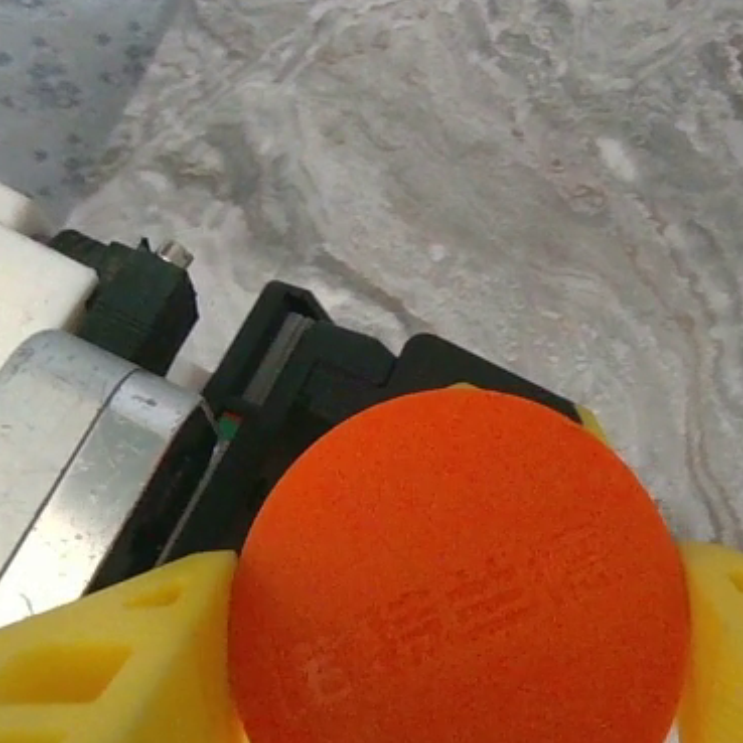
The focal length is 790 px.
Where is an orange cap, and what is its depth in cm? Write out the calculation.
Position in the image: (460, 588)
Edges: (234, 581), (683, 581)
Span in pixels = 683 - 234 = 449 px
Actual span ≈ 4.8 cm
Depth = focal length · actual span / span in pixels = 790 · 4.8 / 449 = 8.4 cm
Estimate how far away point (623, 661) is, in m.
0.079
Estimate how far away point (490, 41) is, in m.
0.484
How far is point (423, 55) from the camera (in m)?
0.509
